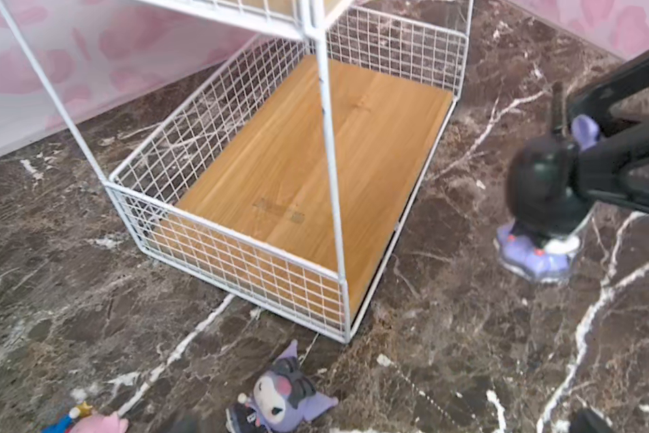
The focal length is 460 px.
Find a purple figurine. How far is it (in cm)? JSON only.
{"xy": [285, 401], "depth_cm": 28.8}
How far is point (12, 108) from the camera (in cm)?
49.0
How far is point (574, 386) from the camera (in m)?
0.325
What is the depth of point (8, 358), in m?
0.334
